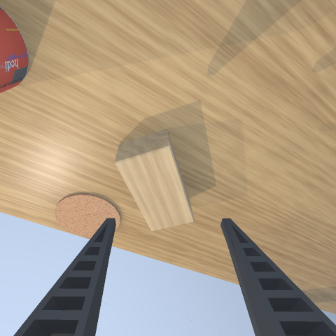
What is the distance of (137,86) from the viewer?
174 mm

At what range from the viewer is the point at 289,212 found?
292 mm

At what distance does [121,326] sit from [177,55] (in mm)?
669

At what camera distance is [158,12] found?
0.145 metres

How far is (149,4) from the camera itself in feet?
0.465

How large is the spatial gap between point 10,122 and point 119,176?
0.401 ft

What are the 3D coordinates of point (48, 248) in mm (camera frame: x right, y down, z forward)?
(-367, 244, 565)

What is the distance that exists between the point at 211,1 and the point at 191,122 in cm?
9.3

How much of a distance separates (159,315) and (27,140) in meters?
0.667

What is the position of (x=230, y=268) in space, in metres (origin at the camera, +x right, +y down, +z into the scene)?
(0.114, 0.188, 0.375)

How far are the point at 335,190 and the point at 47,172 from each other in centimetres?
36.4

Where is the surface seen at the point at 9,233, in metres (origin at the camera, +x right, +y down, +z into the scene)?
(-0.463, 0.191, 0.532)

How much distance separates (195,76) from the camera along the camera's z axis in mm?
174

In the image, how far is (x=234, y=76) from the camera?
177 mm

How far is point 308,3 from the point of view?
0.502 ft

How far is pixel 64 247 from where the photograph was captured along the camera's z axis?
0.595 meters

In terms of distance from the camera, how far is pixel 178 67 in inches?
6.63
